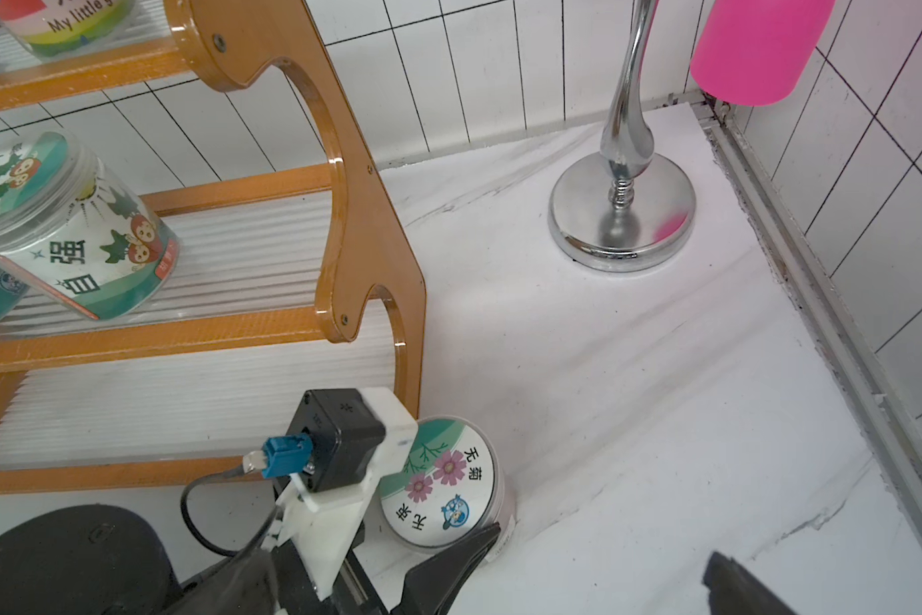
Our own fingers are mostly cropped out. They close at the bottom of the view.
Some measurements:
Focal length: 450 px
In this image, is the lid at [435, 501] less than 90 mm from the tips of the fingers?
nope
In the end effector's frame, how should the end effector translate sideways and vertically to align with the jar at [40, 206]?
left by 0.251 m and up by 0.034 m
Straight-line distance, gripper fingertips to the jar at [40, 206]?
around 0.315 m
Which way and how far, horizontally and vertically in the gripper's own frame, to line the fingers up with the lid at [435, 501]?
left by 0.034 m and down by 0.127 m
